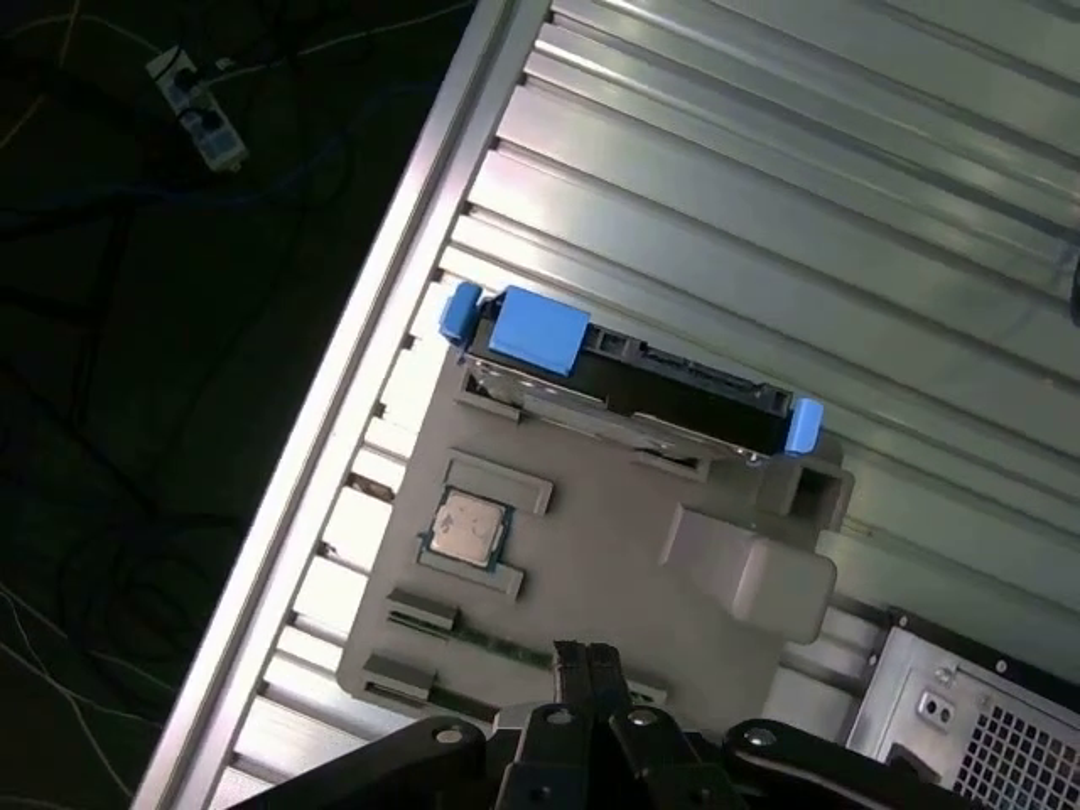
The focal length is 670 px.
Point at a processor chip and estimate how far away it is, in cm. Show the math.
Location: (466, 530)
Edges: (435, 517), (501, 539)
Apparent span = sqrt((501 - 435)^2 + (539 - 517)^2) = 70 px
True span: about 3.5 cm
Distance = focal length * true span / apparent span = 670 * 3.5 / 70 = 33.5 cm
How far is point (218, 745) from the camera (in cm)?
34.7
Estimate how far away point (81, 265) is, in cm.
115.4
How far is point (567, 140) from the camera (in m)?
0.366
